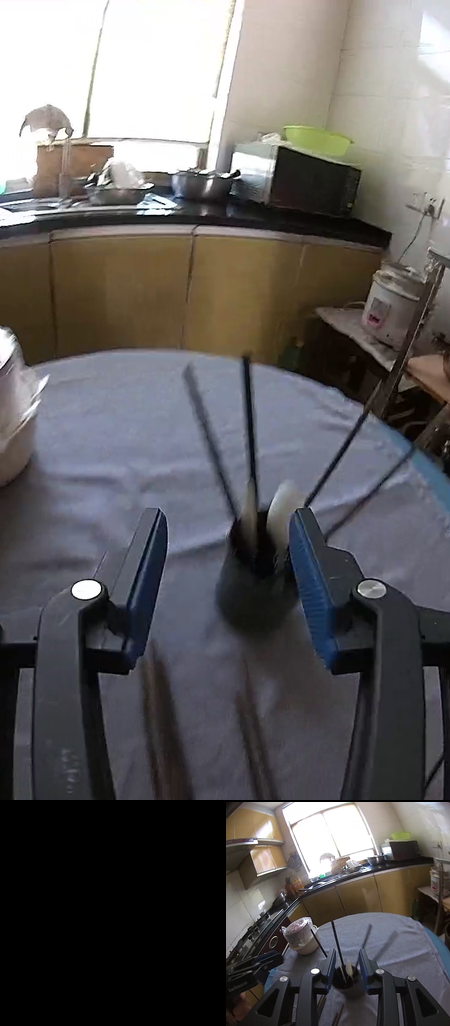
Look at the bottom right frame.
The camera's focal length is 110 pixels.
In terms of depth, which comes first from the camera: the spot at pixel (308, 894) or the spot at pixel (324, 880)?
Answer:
spot at pixel (308, 894)
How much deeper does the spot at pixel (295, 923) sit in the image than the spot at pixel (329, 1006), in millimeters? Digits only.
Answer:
271
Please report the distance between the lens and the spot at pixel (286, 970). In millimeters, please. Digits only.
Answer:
458
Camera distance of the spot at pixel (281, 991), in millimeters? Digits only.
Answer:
53
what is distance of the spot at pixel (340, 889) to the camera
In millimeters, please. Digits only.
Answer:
1096
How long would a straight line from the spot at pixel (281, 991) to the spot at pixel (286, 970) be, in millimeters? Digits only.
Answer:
528
